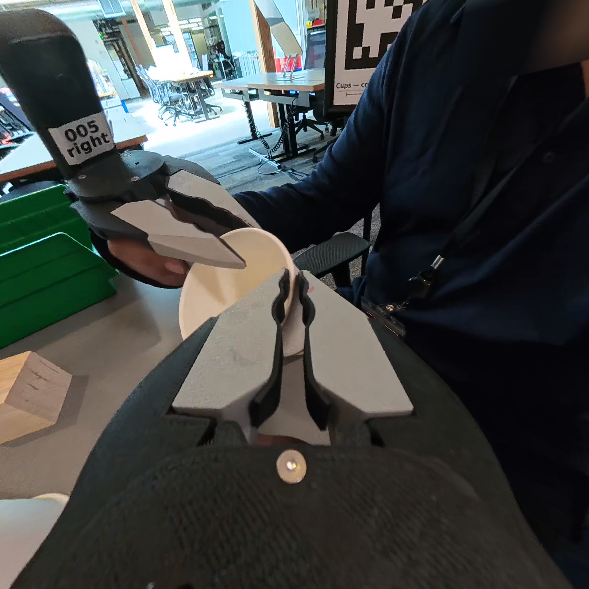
### Estimate the distance that separates the spot at 240,52 and the white paper cup at 229,286. In cm, please.
650.5cm.

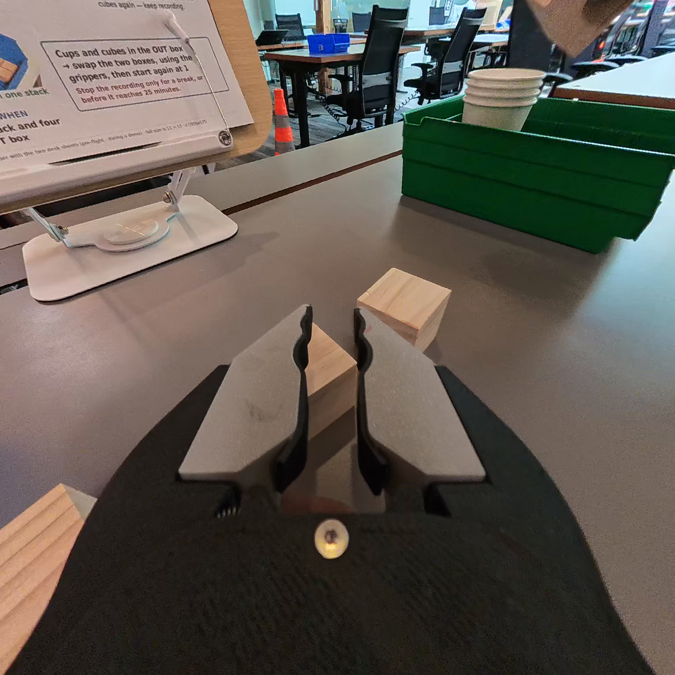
### Estimate the distance that separates the bin at 532,184 and the cube at 329,368. In cm, please.
33.3cm.

